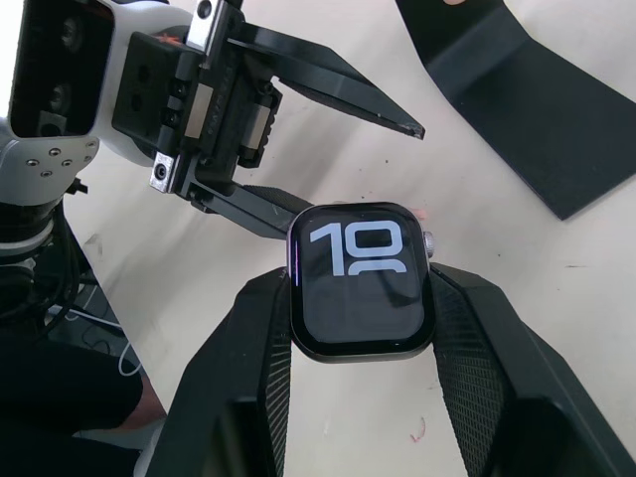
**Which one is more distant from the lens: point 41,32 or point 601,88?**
point 601,88

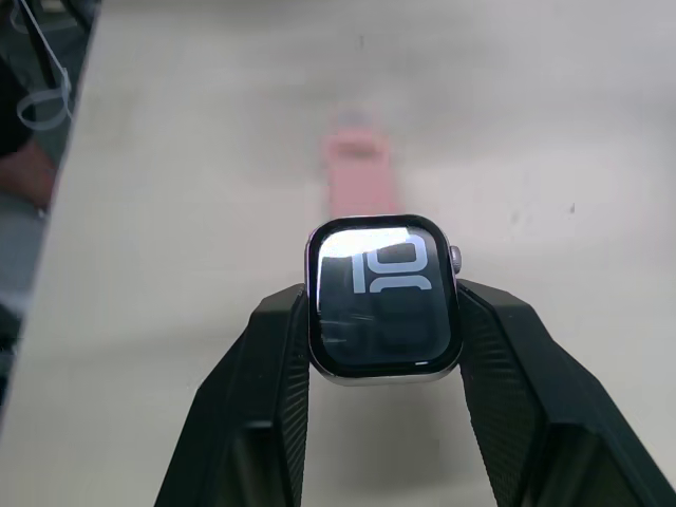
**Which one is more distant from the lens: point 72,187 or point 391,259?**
point 72,187

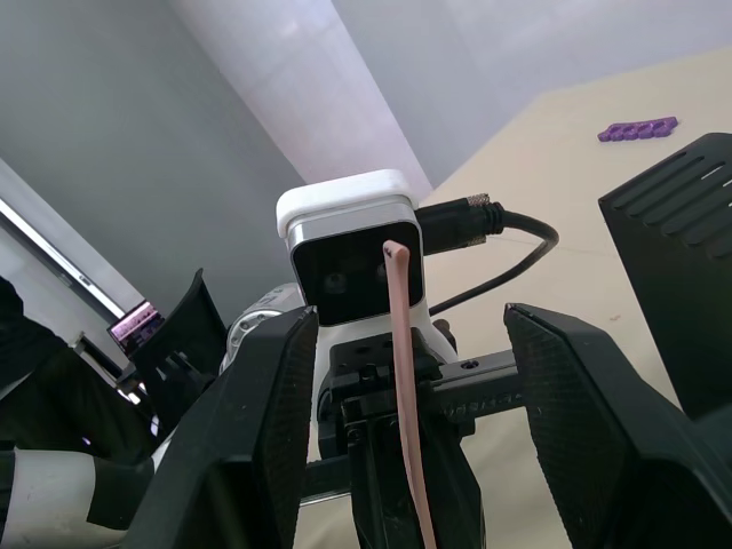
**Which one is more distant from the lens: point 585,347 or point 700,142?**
point 700,142

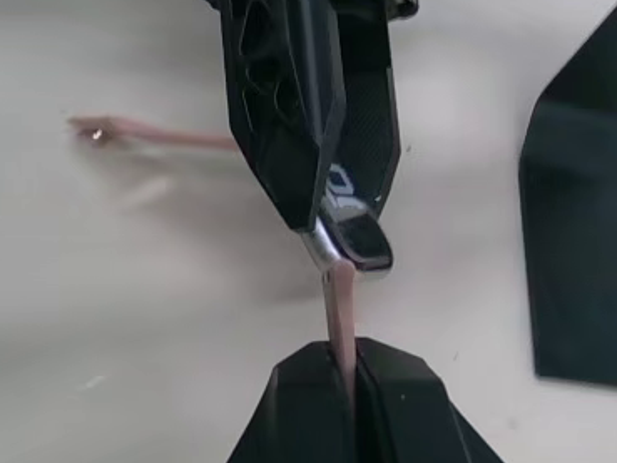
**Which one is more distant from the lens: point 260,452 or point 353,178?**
point 353,178

